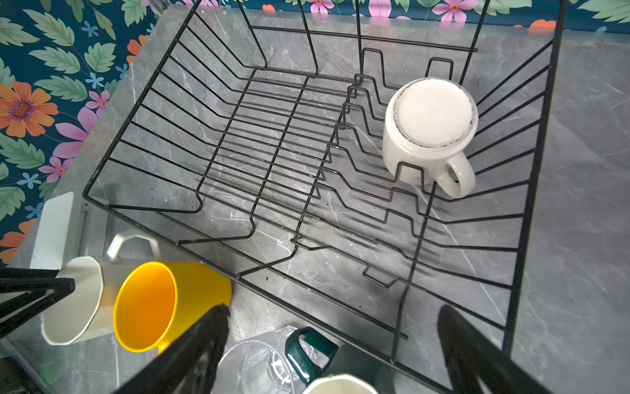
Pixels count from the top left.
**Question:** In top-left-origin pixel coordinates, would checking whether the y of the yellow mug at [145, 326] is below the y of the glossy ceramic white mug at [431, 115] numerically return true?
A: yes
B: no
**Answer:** B

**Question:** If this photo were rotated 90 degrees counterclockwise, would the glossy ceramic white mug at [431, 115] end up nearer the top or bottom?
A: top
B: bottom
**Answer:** A

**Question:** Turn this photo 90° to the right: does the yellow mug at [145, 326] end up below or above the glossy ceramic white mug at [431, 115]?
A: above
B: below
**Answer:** A

